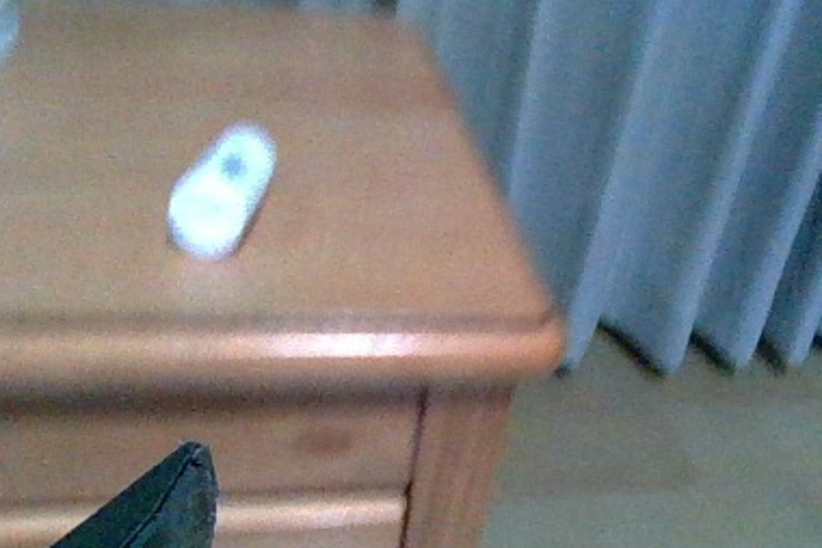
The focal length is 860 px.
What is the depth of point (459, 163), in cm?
45.6
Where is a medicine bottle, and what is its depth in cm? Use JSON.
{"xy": [219, 189], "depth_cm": 33.2}
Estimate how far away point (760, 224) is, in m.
1.062
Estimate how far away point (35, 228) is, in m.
0.344
